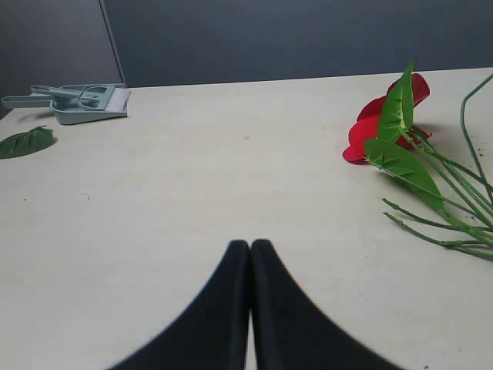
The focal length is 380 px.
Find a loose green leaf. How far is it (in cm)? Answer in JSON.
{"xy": [25, 142], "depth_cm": 49.8}
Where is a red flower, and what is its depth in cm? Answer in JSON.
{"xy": [385, 119], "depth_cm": 39.8}
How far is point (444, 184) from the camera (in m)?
0.40
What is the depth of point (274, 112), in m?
0.56
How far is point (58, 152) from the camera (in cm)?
49.7
